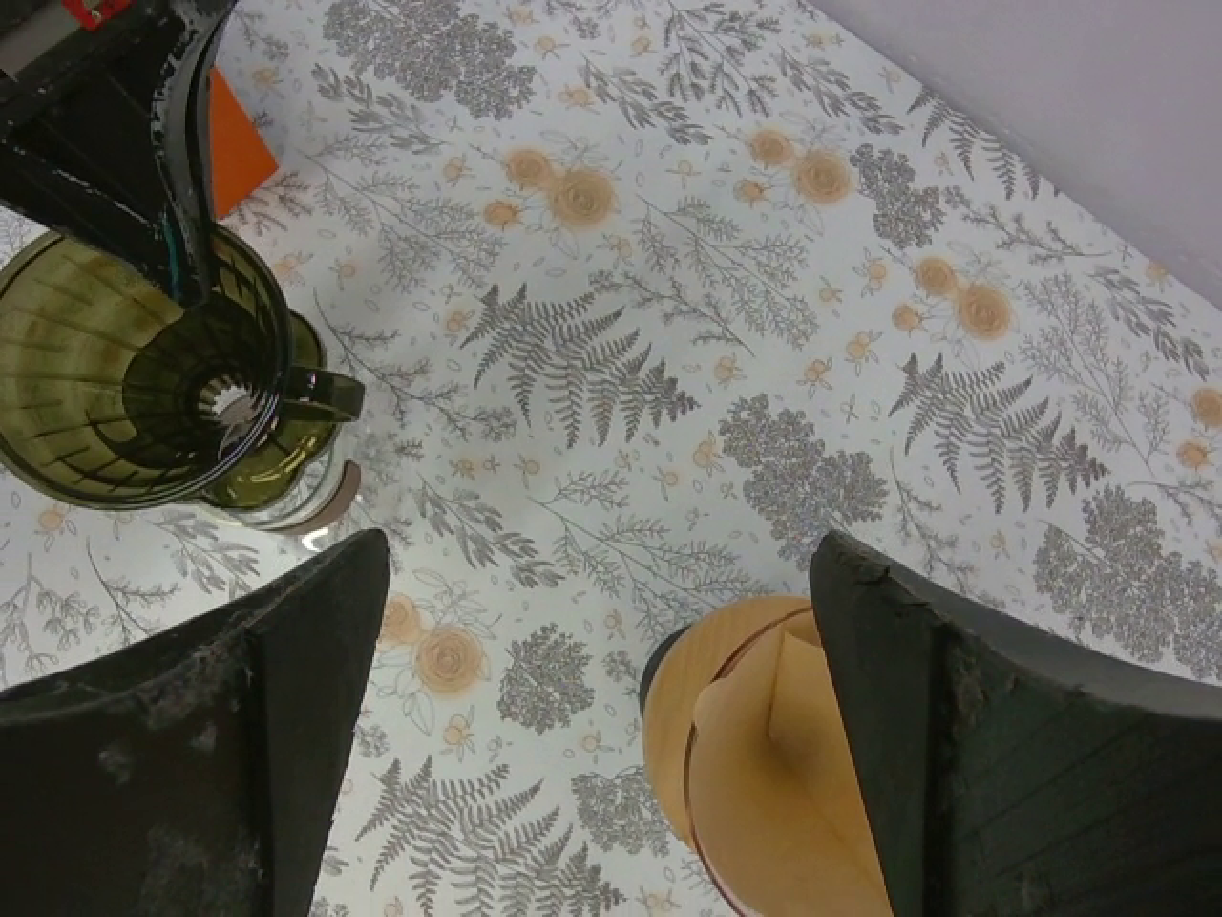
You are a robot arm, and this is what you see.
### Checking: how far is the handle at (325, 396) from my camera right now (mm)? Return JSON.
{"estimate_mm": 262}

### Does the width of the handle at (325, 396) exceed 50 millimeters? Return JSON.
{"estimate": false}

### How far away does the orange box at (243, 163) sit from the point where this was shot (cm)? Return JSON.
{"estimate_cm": 46.5}

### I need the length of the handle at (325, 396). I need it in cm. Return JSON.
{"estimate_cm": 2.8}

